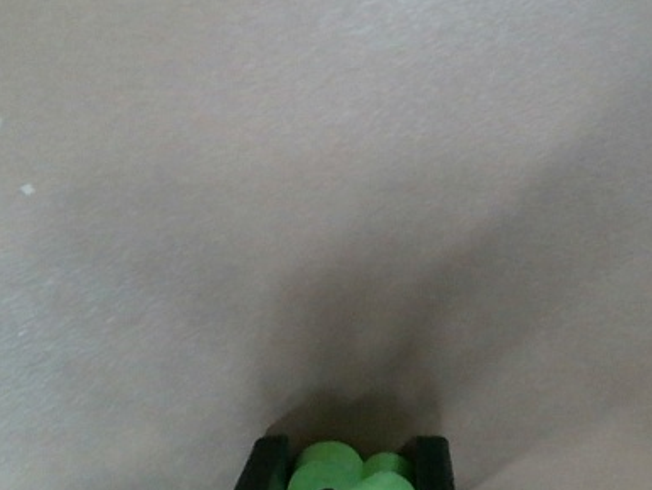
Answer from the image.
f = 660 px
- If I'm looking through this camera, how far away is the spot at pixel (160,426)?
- Somewhere near 6.3 inches.
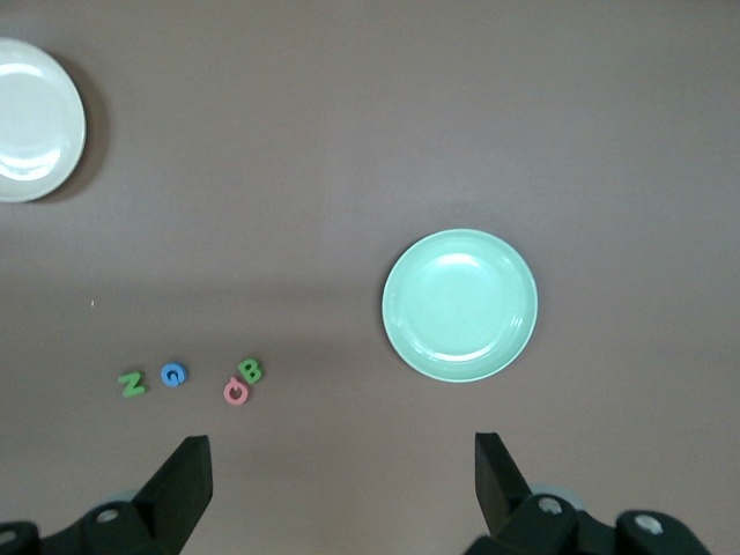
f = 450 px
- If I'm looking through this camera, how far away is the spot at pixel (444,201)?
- Somewhere near 23.0 inches.
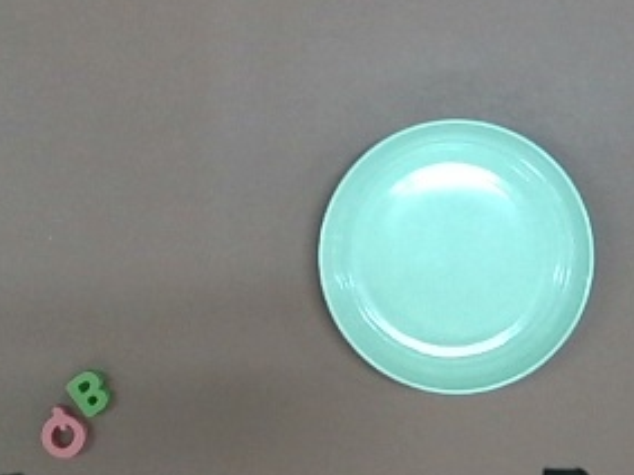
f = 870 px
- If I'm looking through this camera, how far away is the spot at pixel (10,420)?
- Somewhere near 26.5 inches.
